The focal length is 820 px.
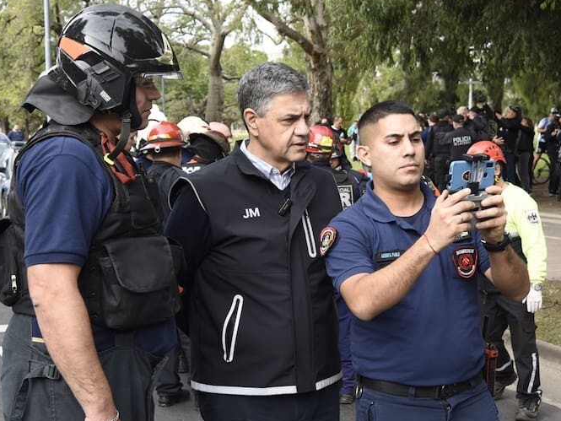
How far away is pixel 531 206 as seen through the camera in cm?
562

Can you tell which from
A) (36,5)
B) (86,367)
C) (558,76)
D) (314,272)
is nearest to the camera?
(86,367)

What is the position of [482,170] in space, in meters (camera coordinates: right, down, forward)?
(0.62, -0.12, 2.51)

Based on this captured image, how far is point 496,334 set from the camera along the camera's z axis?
6.05 m

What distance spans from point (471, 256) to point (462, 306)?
18 centimetres

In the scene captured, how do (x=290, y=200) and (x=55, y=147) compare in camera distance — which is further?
(x=290, y=200)

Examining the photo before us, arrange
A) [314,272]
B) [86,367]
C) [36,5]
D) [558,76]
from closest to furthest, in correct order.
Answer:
1. [86,367]
2. [314,272]
3. [558,76]
4. [36,5]

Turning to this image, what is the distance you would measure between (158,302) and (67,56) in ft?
2.63

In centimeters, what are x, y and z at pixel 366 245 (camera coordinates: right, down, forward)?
(30, 12, 282)

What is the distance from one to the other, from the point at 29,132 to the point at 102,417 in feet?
197

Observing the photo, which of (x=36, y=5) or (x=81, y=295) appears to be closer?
(x=81, y=295)

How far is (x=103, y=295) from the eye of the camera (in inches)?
91.2

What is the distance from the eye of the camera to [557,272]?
395 inches

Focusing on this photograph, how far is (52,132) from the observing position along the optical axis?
231 cm

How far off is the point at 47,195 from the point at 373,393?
51.9 inches

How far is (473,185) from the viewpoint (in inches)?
98.1

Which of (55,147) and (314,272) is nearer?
(55,147)

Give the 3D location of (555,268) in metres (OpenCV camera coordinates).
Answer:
(3.46, 0.73, 10.32)

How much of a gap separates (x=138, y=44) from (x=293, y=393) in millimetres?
1315

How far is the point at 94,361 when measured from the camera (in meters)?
2.21

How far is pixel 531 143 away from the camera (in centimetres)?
1885

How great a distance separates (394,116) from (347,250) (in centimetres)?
54

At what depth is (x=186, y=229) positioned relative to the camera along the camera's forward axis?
9.89ft
